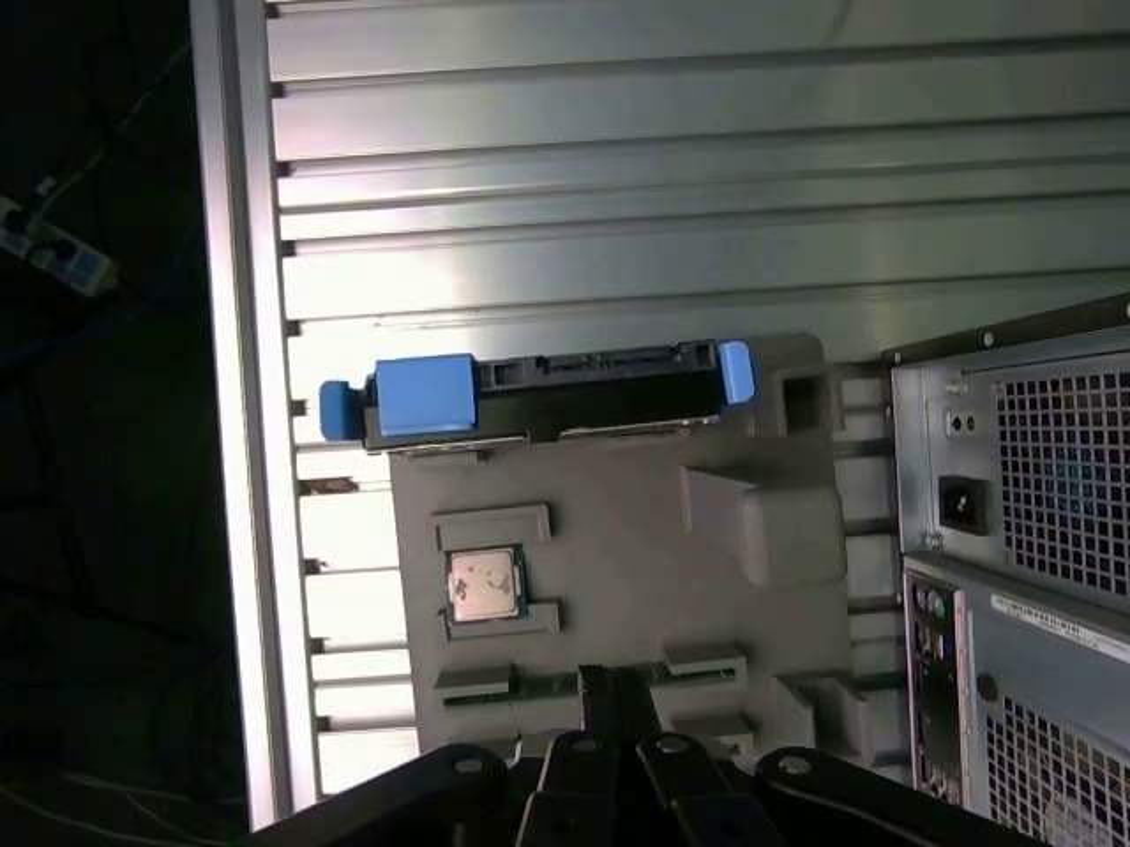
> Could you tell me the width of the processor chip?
~34 mm
